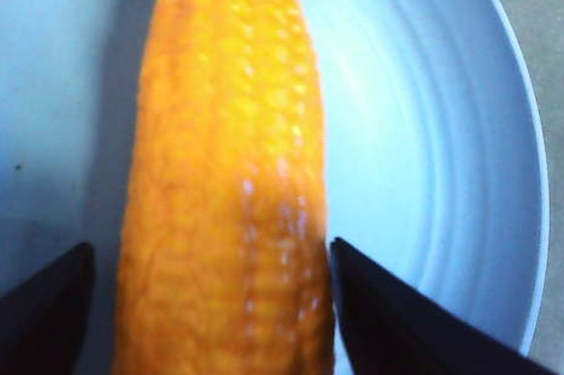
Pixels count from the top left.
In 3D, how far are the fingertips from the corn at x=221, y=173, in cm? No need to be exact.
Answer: 2 centimeters
